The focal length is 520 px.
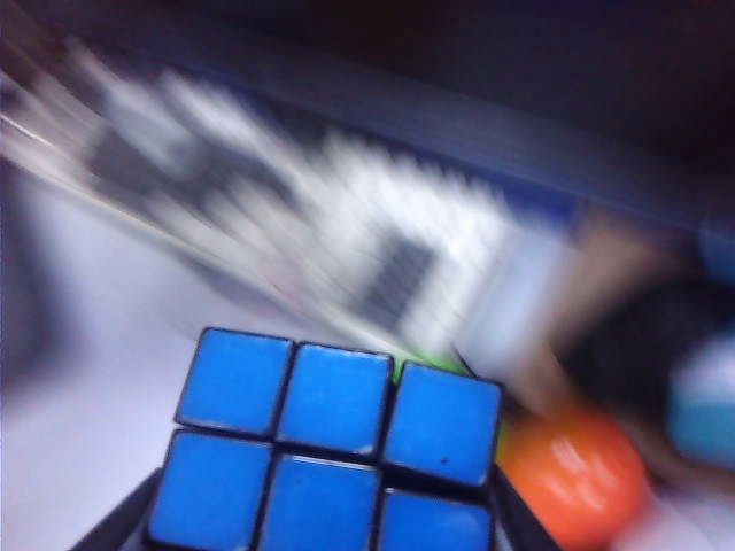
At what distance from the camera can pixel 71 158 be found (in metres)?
0.513

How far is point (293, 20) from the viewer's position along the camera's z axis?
0.849 feet

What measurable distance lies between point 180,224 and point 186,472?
39.3 centimetres

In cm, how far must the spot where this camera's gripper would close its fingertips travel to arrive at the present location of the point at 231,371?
2.6

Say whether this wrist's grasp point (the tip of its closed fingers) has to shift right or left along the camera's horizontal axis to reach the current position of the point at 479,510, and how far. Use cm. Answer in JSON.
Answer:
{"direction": "right", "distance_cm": 2.6}

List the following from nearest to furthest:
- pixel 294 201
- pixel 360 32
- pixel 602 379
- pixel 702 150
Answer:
pixel 702 150 → pixel 360 32 → pixel 602 379 → pixel 294 201

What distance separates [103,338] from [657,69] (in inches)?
16.76

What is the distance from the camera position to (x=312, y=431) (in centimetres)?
9.0

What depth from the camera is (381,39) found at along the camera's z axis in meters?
0.240

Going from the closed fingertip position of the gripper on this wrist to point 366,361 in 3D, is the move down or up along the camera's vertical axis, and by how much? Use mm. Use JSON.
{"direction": "up", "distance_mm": 21}

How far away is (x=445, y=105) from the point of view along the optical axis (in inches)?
9.87

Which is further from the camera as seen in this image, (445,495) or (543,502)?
(543,502)

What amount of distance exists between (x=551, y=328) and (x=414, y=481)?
1.065 ft

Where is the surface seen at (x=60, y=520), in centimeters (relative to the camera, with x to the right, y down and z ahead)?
(-21.2, 16.7, 35.3)

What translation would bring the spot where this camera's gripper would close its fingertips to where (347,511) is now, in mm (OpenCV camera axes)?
(5, 1, -11)

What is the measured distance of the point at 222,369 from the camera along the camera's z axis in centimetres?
9.7

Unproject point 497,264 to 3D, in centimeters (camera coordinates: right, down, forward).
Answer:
(9.0, -0.7, 37.9)

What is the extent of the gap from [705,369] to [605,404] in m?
0.062

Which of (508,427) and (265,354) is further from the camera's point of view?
(508,427)

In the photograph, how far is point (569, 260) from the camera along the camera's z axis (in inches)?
17.23

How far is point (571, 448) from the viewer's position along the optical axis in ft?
0.926

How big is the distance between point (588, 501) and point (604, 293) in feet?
0.532

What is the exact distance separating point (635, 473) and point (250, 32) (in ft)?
1.006

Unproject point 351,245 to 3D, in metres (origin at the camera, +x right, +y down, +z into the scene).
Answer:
(-0.017, -0.023, 0.410)

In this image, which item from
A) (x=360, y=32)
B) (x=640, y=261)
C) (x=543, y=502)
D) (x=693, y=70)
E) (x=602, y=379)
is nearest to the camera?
(x=693, y=70)

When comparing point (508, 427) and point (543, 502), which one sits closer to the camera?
point (543, 502)

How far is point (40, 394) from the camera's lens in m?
0.401
